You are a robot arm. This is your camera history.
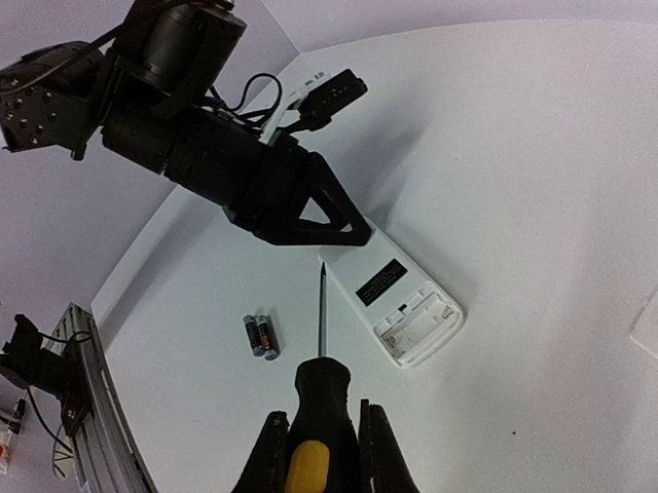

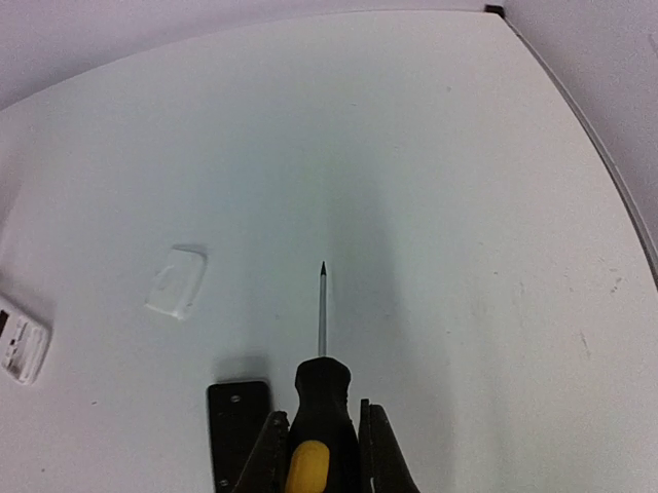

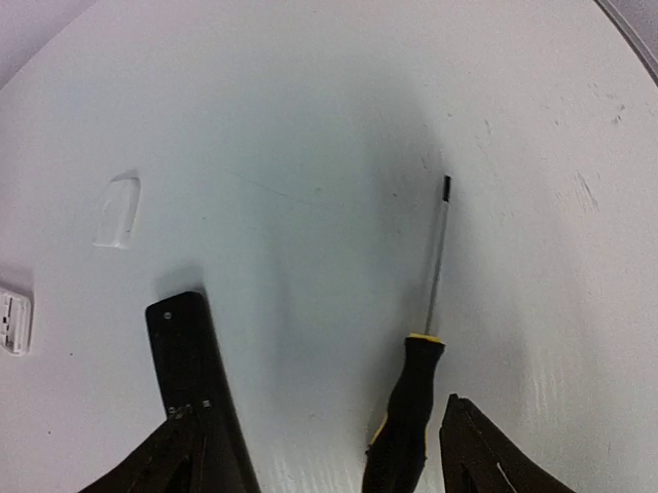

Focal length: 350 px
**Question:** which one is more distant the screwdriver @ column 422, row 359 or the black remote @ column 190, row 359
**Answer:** black remote

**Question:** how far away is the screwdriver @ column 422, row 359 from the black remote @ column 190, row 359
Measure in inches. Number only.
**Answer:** 4.4

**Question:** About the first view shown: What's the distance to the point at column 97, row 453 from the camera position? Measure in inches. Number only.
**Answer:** 12.2

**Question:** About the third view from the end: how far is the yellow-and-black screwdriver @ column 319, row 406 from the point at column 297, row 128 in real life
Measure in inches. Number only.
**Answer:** 8.6

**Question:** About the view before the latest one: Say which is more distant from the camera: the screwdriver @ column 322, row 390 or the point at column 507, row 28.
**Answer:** point at column 507, row 28

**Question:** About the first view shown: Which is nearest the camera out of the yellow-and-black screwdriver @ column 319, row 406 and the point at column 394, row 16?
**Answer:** yellow-and-black screwdriver @ column 319, row 406

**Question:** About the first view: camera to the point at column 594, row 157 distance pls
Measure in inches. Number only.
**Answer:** 8.4

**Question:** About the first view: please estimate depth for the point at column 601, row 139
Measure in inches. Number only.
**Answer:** 8.5

